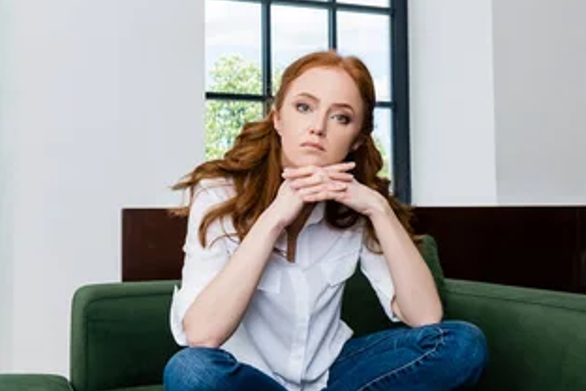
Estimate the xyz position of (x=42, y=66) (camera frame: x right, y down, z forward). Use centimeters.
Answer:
(-82, -42, 265)

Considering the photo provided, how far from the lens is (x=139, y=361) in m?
1.74

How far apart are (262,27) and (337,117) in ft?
6.72

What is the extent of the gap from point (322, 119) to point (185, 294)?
37 cm

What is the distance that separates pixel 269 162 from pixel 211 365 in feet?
1.48

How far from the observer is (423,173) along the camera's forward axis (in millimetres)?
3581

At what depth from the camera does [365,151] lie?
1555 millimetres

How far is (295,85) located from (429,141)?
7.25 ft

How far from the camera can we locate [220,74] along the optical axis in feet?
10.8

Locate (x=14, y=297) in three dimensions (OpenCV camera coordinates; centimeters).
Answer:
(-90, 33, 264)

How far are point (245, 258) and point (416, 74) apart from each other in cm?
251

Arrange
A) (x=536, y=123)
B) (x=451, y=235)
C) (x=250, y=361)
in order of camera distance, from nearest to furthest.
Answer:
(x=250, y=361), (x=451, y=235), (x=536, y=123)

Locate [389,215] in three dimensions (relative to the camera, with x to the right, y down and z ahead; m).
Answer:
(0.17, 0.03, 1.41)

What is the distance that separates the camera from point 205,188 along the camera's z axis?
1463mm

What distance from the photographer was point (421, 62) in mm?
3577

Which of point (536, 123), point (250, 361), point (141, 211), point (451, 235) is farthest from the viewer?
point (536, 123)

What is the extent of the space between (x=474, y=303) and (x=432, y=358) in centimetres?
35

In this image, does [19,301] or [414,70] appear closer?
[19,301]

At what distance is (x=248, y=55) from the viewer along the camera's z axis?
3340mm

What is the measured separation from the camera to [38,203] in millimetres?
2631

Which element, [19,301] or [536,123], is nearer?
[19,301]

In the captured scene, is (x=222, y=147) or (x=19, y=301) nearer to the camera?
(x=19, y=301)

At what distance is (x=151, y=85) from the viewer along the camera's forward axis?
278 centimetres
